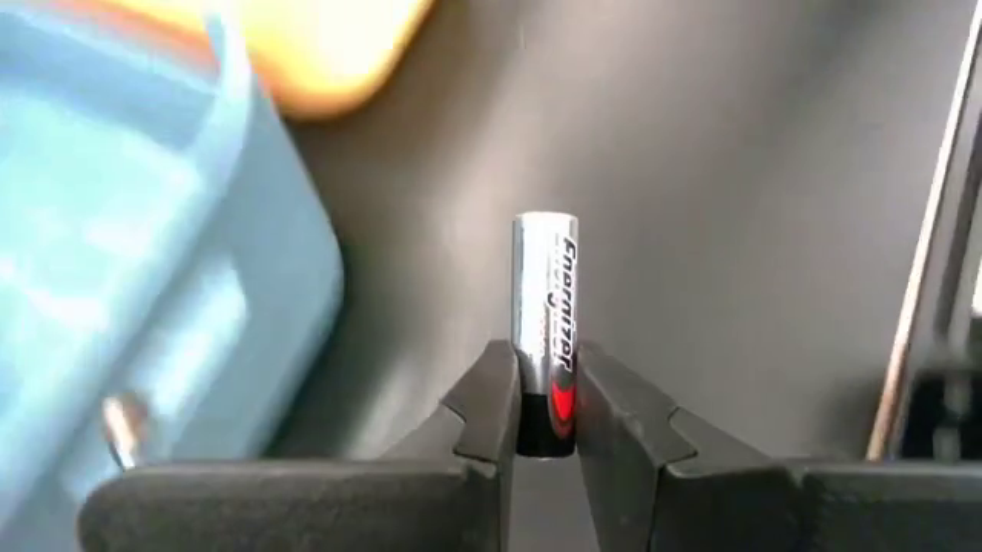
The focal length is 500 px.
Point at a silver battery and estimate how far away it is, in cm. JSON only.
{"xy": [545, 308], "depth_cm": 9.9}
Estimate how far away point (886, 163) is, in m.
0.223
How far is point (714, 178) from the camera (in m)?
0.224
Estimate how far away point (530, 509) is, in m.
0.188
